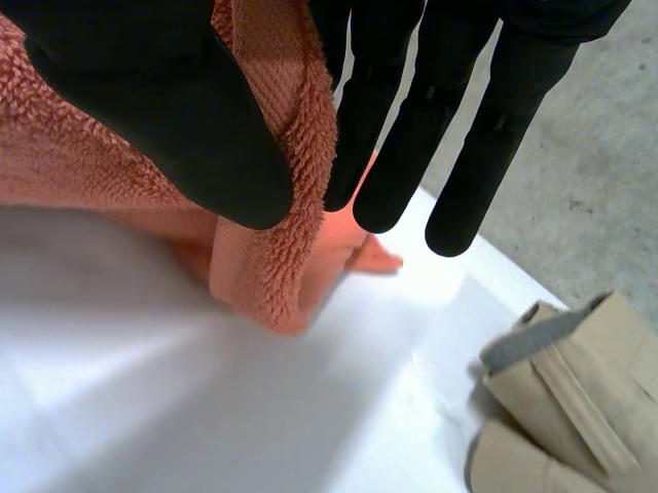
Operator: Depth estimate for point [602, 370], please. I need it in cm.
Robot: 19.0 centimetres
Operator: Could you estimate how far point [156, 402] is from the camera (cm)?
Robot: 14.9 centimetres
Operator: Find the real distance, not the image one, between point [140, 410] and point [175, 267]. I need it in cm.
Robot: 7.7 centimetres
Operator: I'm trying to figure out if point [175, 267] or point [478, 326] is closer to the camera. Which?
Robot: point [175, 267]
